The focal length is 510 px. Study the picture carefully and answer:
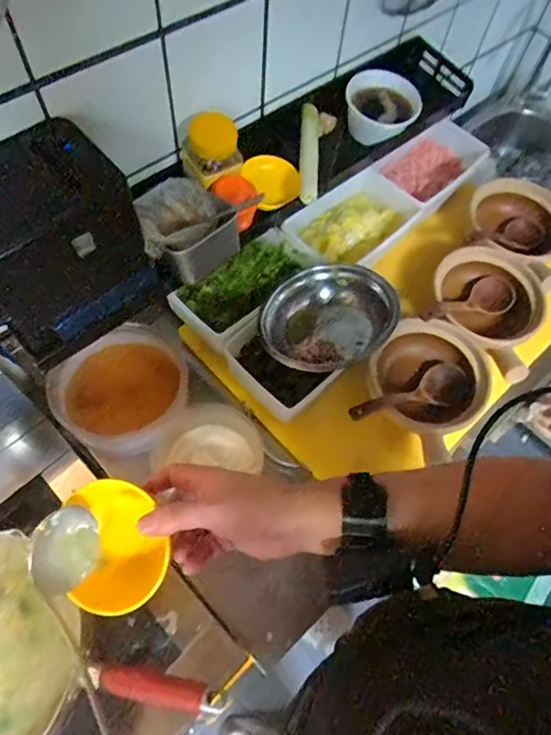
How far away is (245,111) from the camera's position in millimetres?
786

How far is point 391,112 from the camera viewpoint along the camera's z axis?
0.810 meters

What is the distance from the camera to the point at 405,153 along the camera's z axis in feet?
2.861

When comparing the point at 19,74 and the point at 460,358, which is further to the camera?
the point at 460,358

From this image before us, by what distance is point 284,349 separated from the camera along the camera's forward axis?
68.4cm

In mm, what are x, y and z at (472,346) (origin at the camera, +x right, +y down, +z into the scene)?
(274, -29, 707)

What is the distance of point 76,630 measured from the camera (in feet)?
1.644

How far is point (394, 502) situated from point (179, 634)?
13.10 inches

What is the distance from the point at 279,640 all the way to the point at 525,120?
3.891ft

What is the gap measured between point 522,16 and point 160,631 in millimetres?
2202

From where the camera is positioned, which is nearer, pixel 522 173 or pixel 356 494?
pixel 356 494

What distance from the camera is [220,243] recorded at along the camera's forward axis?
29.15 inches

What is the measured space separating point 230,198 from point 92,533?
0.424 meters

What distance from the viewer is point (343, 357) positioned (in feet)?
2.213

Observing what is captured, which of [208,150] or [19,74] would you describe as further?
[208,150]

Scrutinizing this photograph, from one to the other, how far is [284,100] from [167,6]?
0.205m

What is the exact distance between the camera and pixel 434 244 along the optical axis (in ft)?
2.893

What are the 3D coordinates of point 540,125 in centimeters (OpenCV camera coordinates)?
(59.9, -54.8, 114.6)

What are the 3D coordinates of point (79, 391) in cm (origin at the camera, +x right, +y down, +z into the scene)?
(-30.0, 3.7, 77.7)

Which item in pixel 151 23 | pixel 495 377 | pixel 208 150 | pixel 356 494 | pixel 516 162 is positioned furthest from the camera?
pixel 516 162

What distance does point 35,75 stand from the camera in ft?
1.628

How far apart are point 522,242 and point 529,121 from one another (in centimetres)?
50.4

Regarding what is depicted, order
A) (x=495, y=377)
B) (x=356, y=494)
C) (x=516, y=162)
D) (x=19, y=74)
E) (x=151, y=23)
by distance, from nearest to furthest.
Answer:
(x=356, y=494) → (x=19, y=74) → (x=151, y=23) → (x=495, y=377) → (x=516, y=162)
